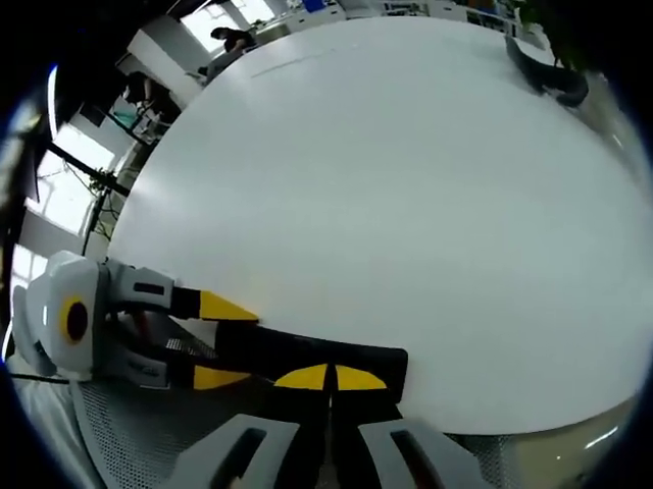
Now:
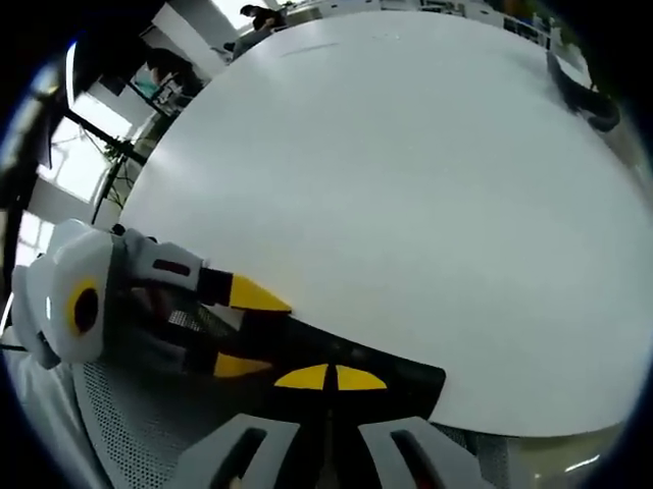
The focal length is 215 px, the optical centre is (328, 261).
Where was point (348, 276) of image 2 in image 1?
[311, 281]
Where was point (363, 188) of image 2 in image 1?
[321, 197]
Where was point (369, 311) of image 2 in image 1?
[333, 312]
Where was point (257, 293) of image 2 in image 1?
[225, 306]
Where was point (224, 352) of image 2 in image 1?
[201, 365]
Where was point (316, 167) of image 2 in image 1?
[279, 182]
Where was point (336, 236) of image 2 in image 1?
[298, 245]
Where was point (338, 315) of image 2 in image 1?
[304, 319]
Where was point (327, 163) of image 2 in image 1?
[288, 177]
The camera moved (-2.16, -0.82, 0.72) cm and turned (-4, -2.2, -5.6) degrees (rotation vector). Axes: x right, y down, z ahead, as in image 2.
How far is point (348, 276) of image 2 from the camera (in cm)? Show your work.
Match in image 1: (311, 281)
Lens distortion: small
With the camera's turn undone = (311, 281) rotated by (4, 2.2, 5.6) degrees = (318, 265)
Disparity in x = 318 - 348 = -30 px
Pixels from centre = 318 - 328 = -10 px
Depth = (focal length * move right - pixels from centre * move ahead) / disparity = (215 * (-2.16) - (-10) * 0.72) / (-30) = (-464.4 - (-7.2)) / (-30) = -457.2 / (-30) = 15.2 cm
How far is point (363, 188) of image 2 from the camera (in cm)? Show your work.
Match in image 1: (321, 197)
Lens distortion: small
With the camera's turn undone = (321, 197) rotated by (4, 2.2, 5.6) degrees = (336, 180)
Disparity in x = 336 - 363 = -27 px
Pixels from centre = 336 - 328 = 8 px
Depth = (focal length * move right - pixels from centre * move ahead) / disparity = (215 * (-2.16) - 8 * 0.72) / (-27) = (-464.4 - 5.76) / (-27) = -470.16 / (-27) = 17.4 cm
